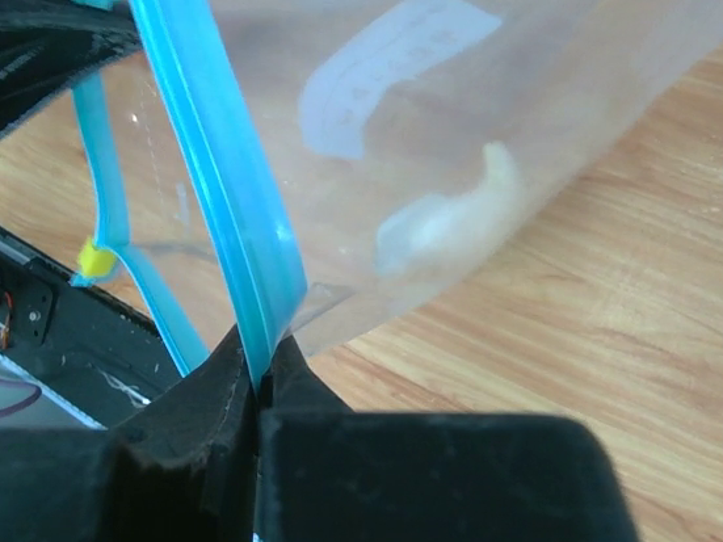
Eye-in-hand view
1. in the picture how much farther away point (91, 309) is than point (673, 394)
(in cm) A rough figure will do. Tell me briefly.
That's about 14cm.
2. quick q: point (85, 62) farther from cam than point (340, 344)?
No
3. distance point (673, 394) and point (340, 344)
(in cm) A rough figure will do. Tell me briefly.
22cm
